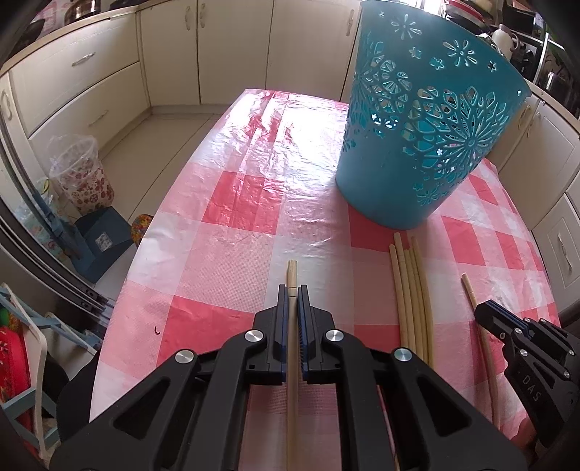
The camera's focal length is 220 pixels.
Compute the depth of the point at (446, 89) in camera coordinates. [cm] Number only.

7.3

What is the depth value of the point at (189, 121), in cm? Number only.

103.0

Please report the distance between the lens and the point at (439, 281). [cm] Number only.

15.0

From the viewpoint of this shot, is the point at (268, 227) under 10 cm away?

no

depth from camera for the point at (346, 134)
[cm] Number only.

16.1

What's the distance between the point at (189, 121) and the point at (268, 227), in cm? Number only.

119.5

